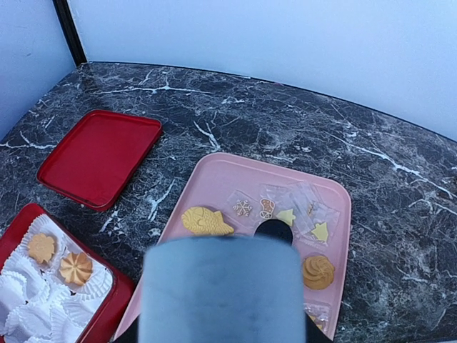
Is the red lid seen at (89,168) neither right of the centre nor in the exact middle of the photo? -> Yes.
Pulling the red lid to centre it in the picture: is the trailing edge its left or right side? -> Left.
